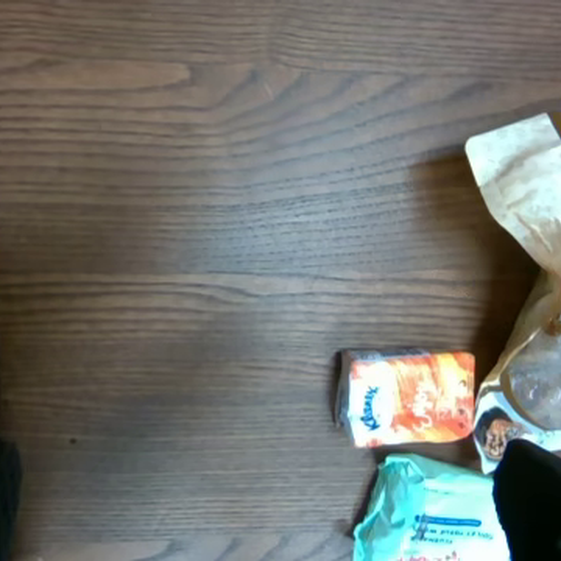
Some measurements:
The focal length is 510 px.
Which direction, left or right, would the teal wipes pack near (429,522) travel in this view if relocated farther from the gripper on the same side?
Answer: right
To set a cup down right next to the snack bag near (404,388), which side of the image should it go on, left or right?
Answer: right
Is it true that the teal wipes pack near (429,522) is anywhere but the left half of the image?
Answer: yes
